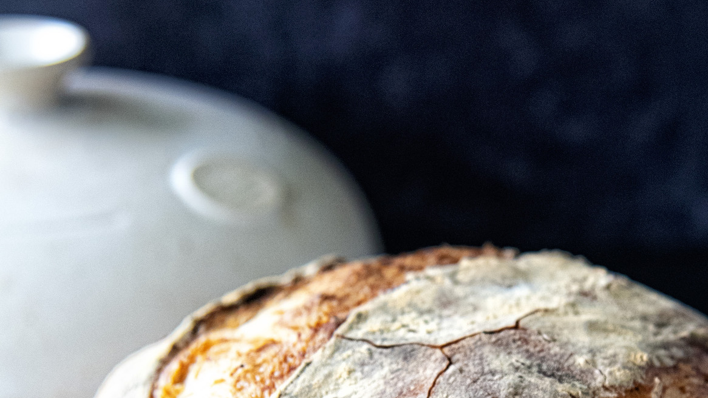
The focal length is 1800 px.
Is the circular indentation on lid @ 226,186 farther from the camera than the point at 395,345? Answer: yes
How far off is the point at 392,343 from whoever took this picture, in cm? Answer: 42.9 cm
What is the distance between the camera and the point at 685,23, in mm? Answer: 834 mm
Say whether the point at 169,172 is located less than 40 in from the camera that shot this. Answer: yes
